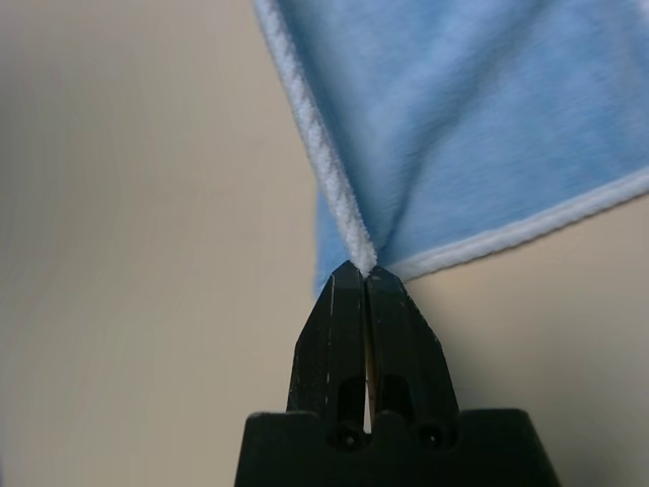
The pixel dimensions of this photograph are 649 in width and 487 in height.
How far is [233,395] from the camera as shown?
0.535 feet

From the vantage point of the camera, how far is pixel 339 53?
0.169 meters

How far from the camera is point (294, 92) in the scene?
15.8 centimetres

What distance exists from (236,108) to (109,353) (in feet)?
0.415

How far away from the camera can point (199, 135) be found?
0.631 ft

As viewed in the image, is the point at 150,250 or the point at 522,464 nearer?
the point at 522,464

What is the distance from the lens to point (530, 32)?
0.512 ft

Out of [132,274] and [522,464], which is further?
[132,274]

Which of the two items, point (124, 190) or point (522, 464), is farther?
point (124, 190)

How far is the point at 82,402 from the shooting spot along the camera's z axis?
0.170 metres

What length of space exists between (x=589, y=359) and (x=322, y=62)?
16.0cm

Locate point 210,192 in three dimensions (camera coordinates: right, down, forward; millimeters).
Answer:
(-49, -23, 185)

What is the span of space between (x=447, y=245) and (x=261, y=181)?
87mm

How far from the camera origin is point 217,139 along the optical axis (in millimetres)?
191

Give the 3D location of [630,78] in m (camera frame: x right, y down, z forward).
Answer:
(0.117, -0.062, 0.148)

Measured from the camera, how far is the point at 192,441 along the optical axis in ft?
0.529

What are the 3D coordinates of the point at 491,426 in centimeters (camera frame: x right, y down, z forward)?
(2.9, 3.1, 6.6)

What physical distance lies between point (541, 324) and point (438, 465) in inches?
4.63

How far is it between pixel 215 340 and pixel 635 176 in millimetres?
175

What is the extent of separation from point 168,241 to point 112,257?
28 mm

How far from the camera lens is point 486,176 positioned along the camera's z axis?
0.499ft
